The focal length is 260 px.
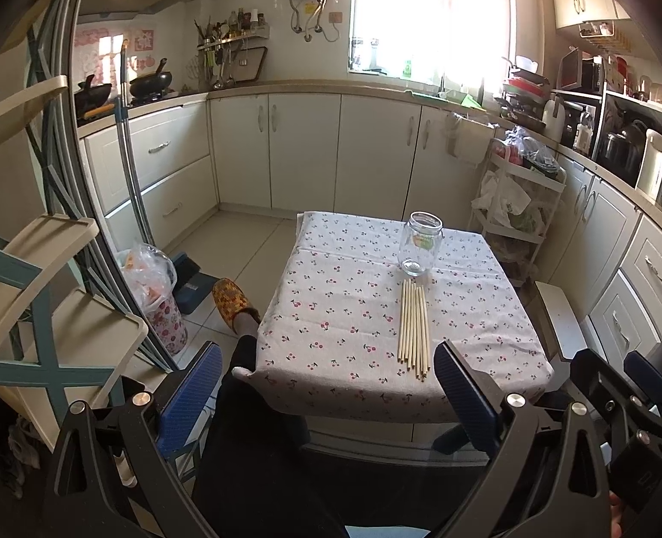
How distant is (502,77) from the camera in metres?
1.106

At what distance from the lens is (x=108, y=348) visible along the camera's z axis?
0.248 m

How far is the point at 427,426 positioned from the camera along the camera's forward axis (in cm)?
64.8

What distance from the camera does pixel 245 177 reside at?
1374mm

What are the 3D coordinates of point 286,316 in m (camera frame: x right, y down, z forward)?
(-0.072, 0.077, 0.417)

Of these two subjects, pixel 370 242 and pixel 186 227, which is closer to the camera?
pixel 370 242

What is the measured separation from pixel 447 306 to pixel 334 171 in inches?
38.91

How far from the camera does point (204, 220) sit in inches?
56.31

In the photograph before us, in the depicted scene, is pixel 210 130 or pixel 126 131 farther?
pixel 210 130

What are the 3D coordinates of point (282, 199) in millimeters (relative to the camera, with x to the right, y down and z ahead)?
(-267, -388, 1422)

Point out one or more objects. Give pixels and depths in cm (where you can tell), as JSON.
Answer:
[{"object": "cherry-print cloth", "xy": [329, 317], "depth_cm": 42.7}, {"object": "plastic bag", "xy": [157, 300], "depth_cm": 64.0}, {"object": "empty glass jar", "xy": [419, 244]}]

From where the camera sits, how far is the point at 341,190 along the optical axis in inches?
51.77

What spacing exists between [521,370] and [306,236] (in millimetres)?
530

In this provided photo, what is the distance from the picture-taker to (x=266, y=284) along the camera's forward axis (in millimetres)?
1094

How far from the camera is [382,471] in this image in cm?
54.2

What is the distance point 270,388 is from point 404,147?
1133 mm

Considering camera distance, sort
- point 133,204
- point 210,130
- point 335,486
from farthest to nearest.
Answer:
point 210,130, point 133,204, point 335,486

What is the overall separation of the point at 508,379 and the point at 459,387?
36.4 cm
